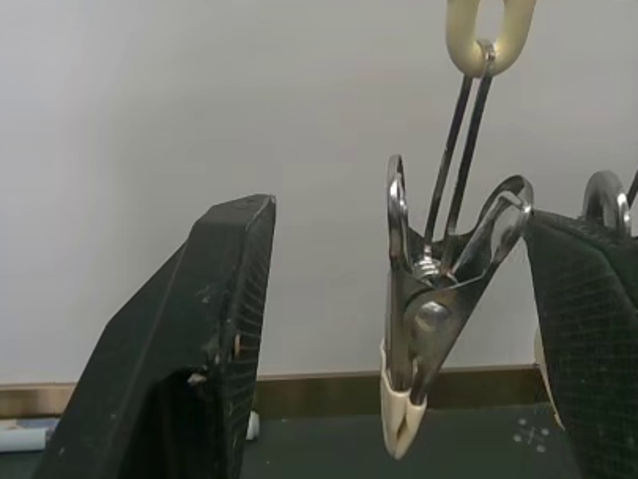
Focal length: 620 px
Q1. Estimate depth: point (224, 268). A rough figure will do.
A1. 8 centimetres

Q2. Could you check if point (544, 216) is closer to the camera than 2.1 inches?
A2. no

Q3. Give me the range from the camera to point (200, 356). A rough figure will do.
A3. 7 centimetres

